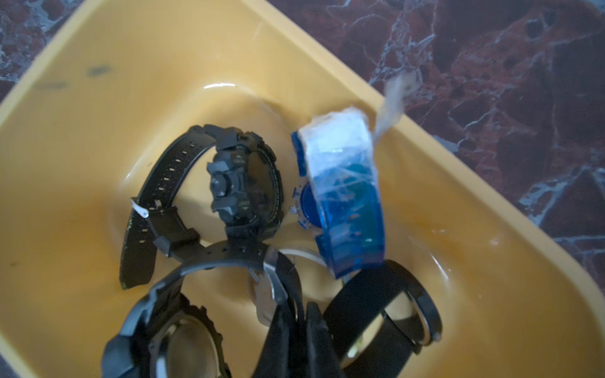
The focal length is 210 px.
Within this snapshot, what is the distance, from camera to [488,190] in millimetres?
73

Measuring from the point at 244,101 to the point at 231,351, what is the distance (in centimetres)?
15.3

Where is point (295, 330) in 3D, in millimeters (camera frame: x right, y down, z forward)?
(0, 48, 78)

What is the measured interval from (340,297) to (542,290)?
7.7cm

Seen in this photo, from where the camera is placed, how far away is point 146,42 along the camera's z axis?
0.106 metres

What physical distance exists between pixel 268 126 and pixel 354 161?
0.091 m

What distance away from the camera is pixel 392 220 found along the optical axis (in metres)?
0.133

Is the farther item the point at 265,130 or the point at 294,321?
the point at 265,130

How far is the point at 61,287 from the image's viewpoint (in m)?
0.106

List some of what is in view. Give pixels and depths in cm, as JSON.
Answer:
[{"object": "black watch", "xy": [291, 284], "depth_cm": 8.1}]

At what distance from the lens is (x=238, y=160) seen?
94 mm

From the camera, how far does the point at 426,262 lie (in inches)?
5.13

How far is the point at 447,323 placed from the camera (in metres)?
0.126

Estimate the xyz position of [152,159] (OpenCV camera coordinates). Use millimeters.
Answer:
(-99, -20, 147)

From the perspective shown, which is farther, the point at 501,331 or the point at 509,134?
the point at 509,134

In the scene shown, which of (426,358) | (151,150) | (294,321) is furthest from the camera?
(151,150)

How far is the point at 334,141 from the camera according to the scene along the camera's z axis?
0.222 feet

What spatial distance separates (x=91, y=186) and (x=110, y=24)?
0.281 feet
